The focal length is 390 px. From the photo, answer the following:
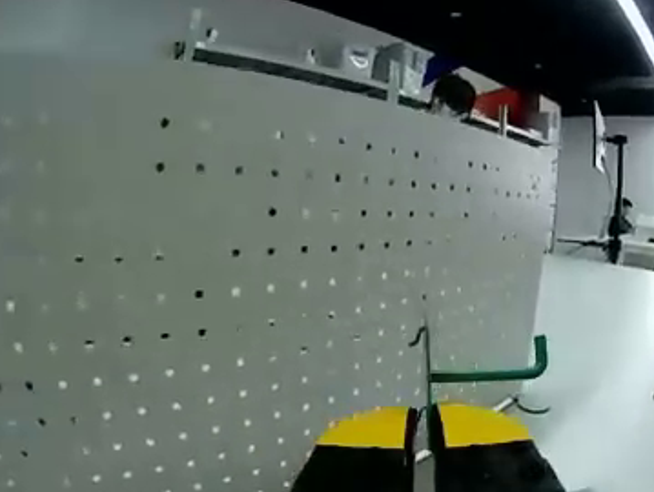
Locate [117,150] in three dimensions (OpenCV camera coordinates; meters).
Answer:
(-0.125, -0.052, 0.197)

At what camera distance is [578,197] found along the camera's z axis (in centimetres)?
434.7

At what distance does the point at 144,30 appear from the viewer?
2157mm

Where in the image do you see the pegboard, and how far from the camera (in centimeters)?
[194,308], 23.7 centimeters

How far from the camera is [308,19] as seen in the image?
2.79 metres

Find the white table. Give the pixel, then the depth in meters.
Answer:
(631,381), 0.484 meters

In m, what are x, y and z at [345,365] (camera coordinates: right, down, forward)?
(0.012, 0.099, 0.311)

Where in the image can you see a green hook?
(489, 376)

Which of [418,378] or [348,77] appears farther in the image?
[348,77]

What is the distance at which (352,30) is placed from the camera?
9.903ft

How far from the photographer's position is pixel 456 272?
37.2 centimetres

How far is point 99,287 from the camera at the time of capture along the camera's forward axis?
0.662 feet

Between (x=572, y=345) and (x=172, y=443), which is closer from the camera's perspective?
(x=172, y=443)

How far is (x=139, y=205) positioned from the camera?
209 millimetres

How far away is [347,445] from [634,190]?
5.67 m

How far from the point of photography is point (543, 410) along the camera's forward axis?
1.494 ft

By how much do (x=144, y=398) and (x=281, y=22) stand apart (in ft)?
10.06

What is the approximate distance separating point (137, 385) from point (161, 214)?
0.11m

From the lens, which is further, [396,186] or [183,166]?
[396,186]

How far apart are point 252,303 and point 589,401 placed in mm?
525
